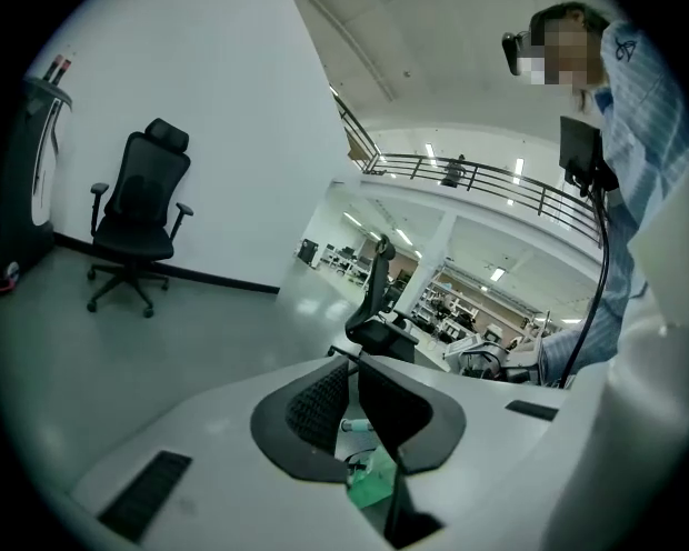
Operator: So how far is the surface at (333, 313) from the surface at (256, 316) in m? Answer in a sentence.
Robot: The 3D distance between the surface at (333, 313) and the surface at (256, 316) comes to 1.2 meters.
Operator: What's the z-distance of the surface at (210, 188) from the camera in m? Answer in a sentence.
Robot: The distance from the camera to the surface at (210, 188) is 1.1 meters.
Operator: Guess how far the surface at (333, 313) is from the lens. Answer in m. Answer in a sentence.
Robot: The surface at (333, 313) sits 2.5 meters from the camera.
Operator: Please compare the surface at (436, 199) and the surface at (497, 279) and say which is nearer to the camera. Answer in a sentence.
Robot: For the surface at (436, 199) versus the surface at (497, 279), closer to the camera is the surface at (436, 199).
Operator: Is the surface at (256, 316) out past 2.6 meters from the camera? Write 1 for yes and 0 for no.
Robot: 0
